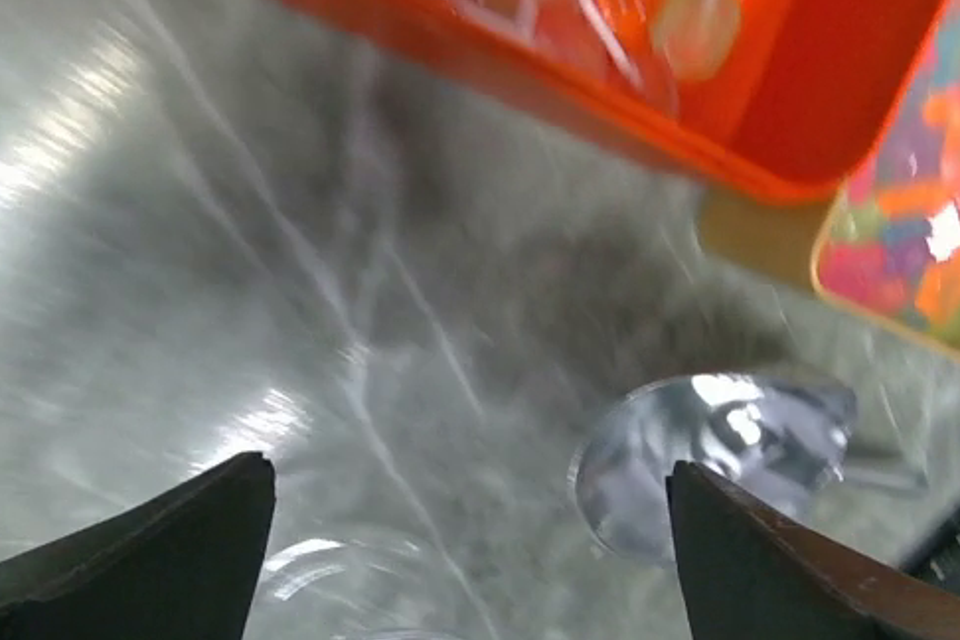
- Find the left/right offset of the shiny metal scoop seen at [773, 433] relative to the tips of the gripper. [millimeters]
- Right by 88 mm
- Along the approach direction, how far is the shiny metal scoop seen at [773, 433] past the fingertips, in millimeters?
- 57 mm
